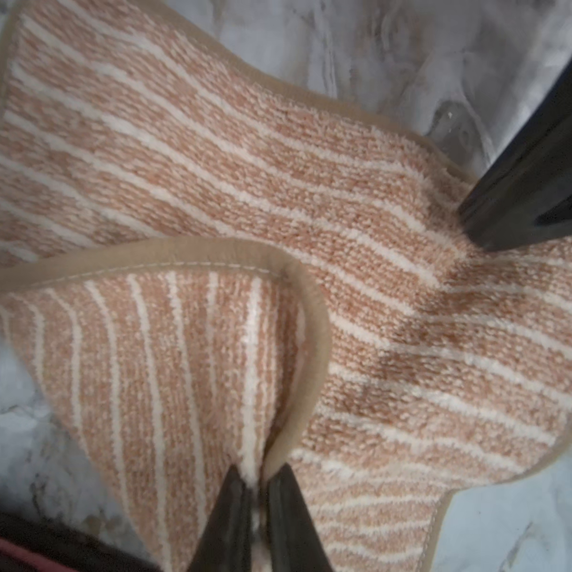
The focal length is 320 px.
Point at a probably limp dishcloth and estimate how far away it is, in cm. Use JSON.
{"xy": [234, 225], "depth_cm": 11.7}
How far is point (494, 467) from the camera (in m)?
0.117
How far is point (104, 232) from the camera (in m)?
0.113
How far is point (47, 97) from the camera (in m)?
0.109
